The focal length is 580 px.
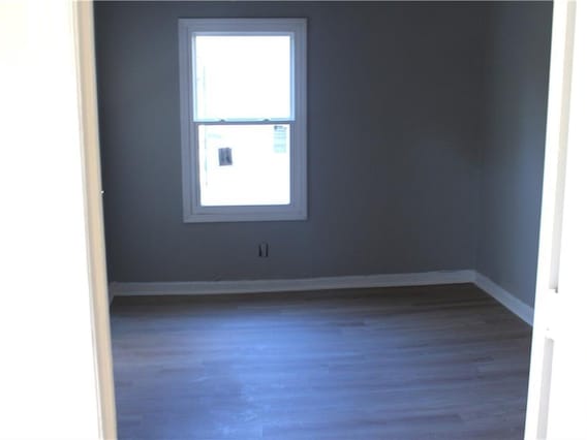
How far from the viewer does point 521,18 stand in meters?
4.09

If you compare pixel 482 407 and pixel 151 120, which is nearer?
pixel 482 407

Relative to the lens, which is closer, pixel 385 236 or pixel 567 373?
pixel 567 373

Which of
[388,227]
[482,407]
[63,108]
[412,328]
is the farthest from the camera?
[388,227]

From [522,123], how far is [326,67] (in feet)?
4.94

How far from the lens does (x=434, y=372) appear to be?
325cm

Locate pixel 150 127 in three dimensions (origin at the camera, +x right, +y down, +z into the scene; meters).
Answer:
(-1.10, -0.71, 4.47)

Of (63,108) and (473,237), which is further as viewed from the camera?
(473,237)

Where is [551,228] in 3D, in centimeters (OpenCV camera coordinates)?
(47, 2, 106)

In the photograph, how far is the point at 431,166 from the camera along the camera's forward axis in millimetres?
4794

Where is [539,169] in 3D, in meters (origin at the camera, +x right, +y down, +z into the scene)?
(1.64, -0.33, 3.89)

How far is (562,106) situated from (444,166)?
388 cm

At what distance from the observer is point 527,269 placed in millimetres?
4080

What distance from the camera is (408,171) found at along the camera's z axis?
477cm

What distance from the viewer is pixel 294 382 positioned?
3.13m

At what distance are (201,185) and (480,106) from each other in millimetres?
2345

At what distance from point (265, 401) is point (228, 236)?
1.96 m

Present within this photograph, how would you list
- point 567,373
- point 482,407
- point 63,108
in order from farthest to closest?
1. point 482,407
2. point 567,373
3. point 63,108

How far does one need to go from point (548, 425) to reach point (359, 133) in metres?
3.71

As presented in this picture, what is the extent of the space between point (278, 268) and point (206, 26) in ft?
6.44

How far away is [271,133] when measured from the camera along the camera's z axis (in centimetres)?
458

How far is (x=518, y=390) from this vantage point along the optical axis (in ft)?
9.91

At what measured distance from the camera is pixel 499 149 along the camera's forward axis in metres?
4.49
